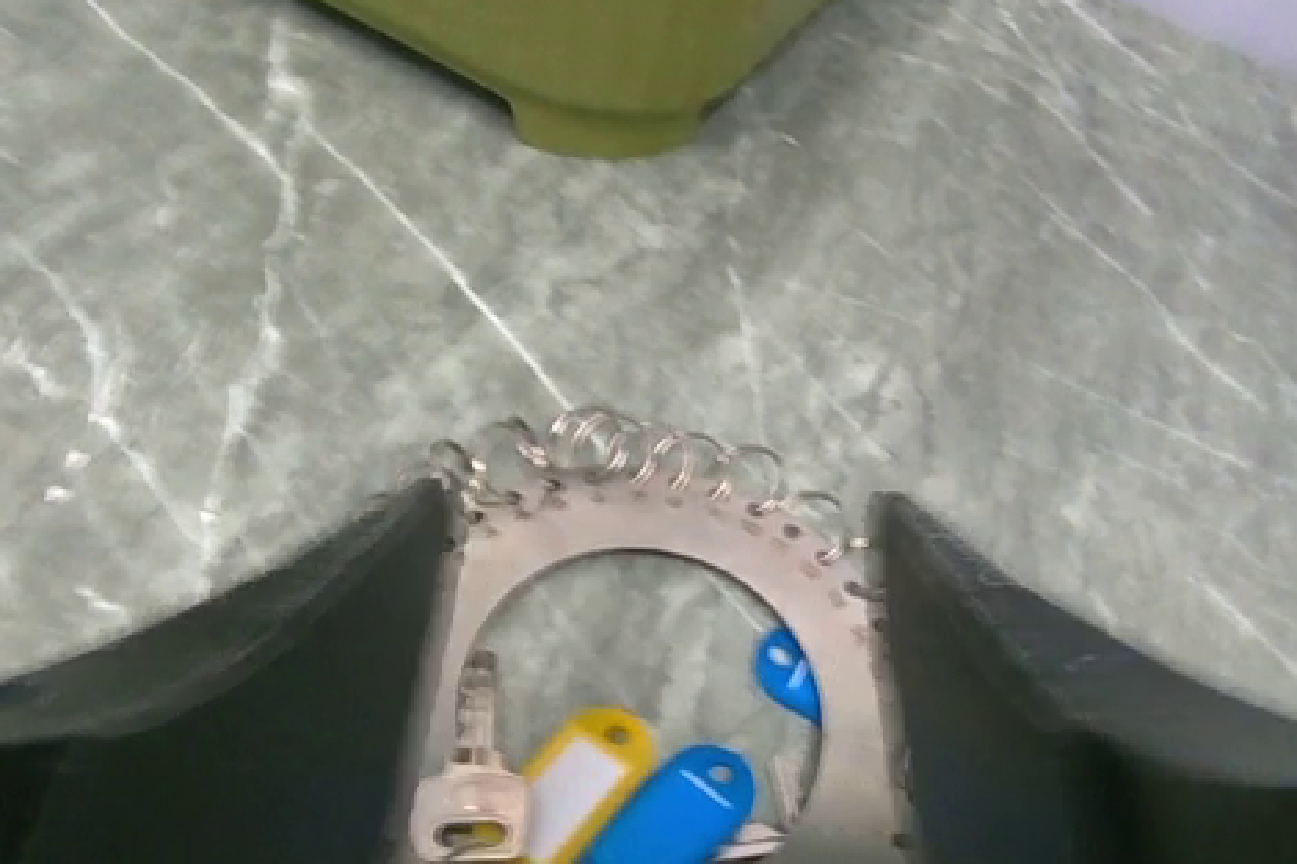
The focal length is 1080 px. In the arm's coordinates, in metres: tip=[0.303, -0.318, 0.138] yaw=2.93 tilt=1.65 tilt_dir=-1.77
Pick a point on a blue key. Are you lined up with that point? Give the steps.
Blue key: at (691, 807)
Spot straight below the gripper: (569, 832)
Offset right in the image ≈ 0.026 m
Offset up in the image ≈ 0.008 m
Image right, in the arm's axes = (cos(yaw), sin(yaw)) = (cos(2.93), sin(2.93)) = (-0.978, 0.210)
Image up, in the arm's axes = (-sin(yaw), cos(yaw)) = (-0.210, -0.978)
Move = offset right * image right + offset up * image up = 0.026 * (-0.978, 0.210) + 0.008 * (-0.210, -0.978) = (-0.027, -0.002) m
Goal = tip + move = (0.303, -0.318) + (-0.027, -0.002) = (0.276, -0.320) m
Length of the move = sqrt((-0.027)^2 + (-0.002)^2) = 0.027 m
Lined up (within 0.02 m)? 0.027 >= 0.02, so no
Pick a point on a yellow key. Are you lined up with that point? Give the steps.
Yellow key: at (600, 757)
Spot straight below the gripper: (569, 832)
Offset right in the image ≈ 0.005 m
Offset up in the image ≈ 0.018 m
Image right, in the arm's axes = (cos(yaw), sin(yaw)) = (cos(2.93), sin(2.93)) = (-0.978, 0.210)
Image up, in the arm's axes = (-sin(yaw), cos(yaw)) = (-0.210, -0.978)
Move = offset right * image right + offset up * image up = 0.005 * (-0.978, 0.210) + 0.018 * (-0.210, -0.978) = (-0.009, -0.017) m
Goal = tip + move = (0.303, -0.318) + (-0.009, -0.017) = (0.294, -0.335) m
Length of the move = sqrt((-0.009)^2 + (-0.017)^2) = 0.019 m
Lined up (within 0.02 m)? 0.019 < 0.02, so yes
